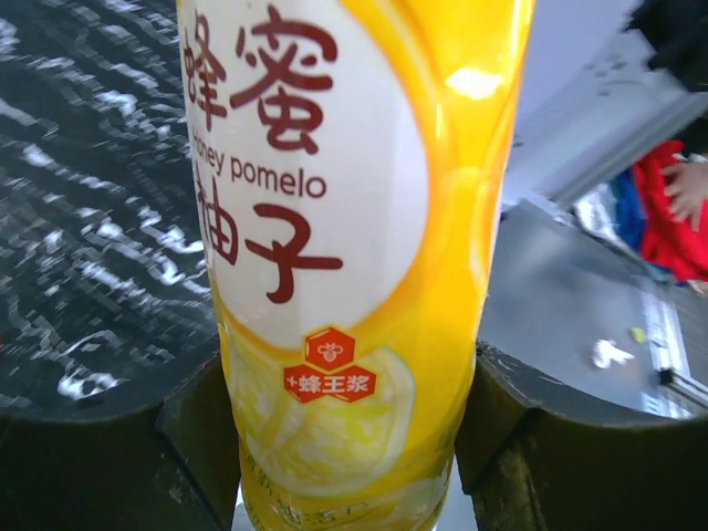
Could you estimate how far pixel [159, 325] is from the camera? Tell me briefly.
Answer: Relative to the camera, pixel [159, 325] sits at a depth of 16.3 inches.
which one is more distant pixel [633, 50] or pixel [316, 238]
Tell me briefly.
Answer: Of pixel [633, 50] and pixel [316, 238], the more distant from the viewpoint is pixel [633, 50].
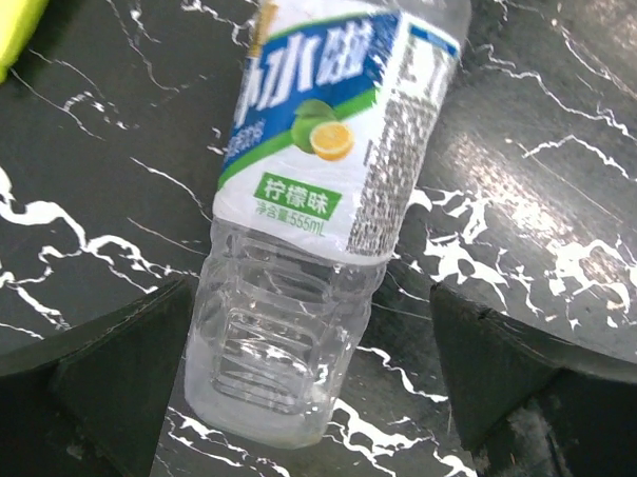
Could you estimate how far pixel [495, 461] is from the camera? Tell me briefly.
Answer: Relative to the camera, pixel [495, 461] sits at a depth of 4.0 inches.
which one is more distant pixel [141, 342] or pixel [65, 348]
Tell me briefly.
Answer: Of pixel [141, 342] and pixel [65, 348], the more distant from the viewpoint is pixel [141, 342].
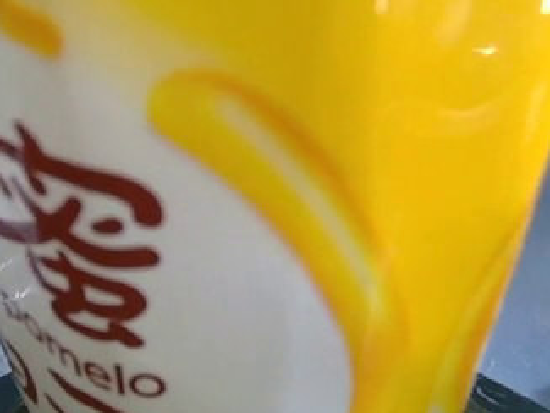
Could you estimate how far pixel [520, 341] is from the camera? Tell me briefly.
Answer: Relative to the camera, pixel [520, 341] sits at a depth of 21.7 inches.
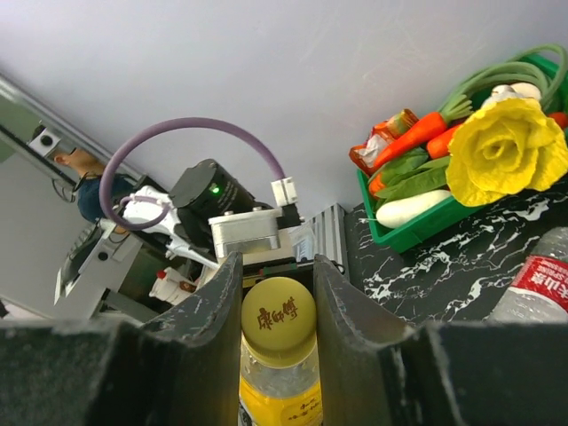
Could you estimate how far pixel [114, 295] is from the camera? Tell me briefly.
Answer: Relative to the camera, pixel [114, 295] sits at a depth of 88.8 inches.
